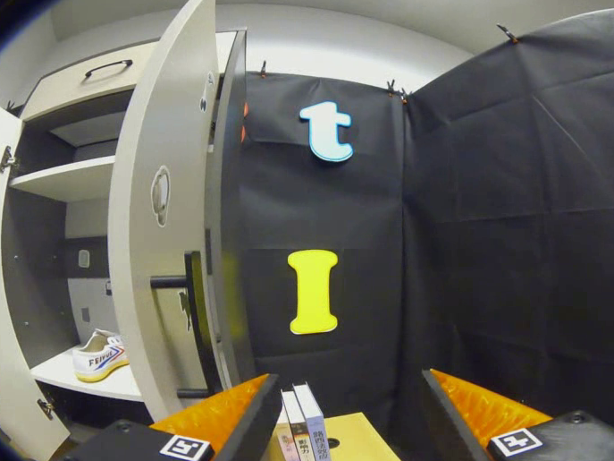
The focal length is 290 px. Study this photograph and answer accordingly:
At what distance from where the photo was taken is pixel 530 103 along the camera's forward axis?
0.472 meters

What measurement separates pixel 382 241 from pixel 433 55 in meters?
1.307

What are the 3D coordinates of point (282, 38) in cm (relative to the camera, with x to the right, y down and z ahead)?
(-15.4, -101.8, 104.0)

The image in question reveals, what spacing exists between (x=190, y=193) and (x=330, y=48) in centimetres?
122.6

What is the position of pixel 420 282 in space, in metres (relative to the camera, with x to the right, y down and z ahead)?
(0.374, 0.194, 0.873)

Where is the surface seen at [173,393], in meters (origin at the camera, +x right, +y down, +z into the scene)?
(-0.102, 0.128, 0.156)

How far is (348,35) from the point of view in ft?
3.693

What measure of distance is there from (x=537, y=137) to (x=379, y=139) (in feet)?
2.017

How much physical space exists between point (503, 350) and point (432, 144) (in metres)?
0.751

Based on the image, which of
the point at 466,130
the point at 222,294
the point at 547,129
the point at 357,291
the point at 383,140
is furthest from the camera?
the point at 383,140

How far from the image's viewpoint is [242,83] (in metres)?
0.552

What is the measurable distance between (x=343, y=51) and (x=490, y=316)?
53.49 inches

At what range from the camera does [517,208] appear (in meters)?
0.538

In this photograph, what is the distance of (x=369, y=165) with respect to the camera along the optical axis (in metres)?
0.976

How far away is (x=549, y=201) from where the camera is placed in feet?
1.477

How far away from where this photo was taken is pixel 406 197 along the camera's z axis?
97.5 cm

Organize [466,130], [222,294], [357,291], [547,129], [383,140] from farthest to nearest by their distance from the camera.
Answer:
[383,140], [357,291], [466,130], [547,129], [222,294]

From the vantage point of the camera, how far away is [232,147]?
0.503m

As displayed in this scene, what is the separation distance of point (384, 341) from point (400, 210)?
539 mm

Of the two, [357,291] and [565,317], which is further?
[357,291]

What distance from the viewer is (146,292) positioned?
157 millimetres

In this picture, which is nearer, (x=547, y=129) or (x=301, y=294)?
(x=547, y=129)
